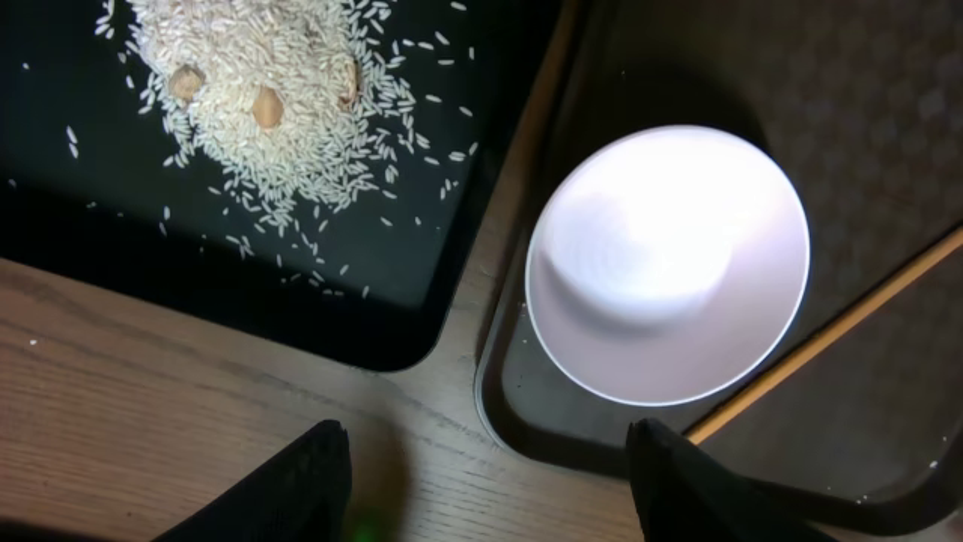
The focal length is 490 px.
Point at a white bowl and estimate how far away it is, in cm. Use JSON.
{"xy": [667, 270], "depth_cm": 24.4}
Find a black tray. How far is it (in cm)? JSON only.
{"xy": [98, 243], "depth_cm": 23.3}
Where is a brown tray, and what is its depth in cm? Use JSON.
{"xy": [828, 77], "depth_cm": 22.8}
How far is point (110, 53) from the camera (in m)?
0.21
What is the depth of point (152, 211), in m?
0.23
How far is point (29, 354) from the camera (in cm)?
24.9
